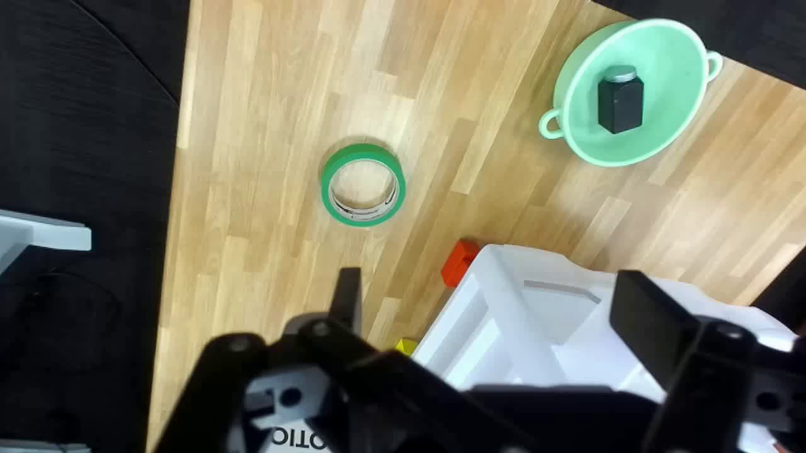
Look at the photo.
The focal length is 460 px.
> how big is the black bottle lengthwise
[centimeters]
about 7.2cm
> Which one's nearer, the red block or the black bottle?
the black bottle
> depth of the lime-green bowl
[centimeters]
about 51.1cm
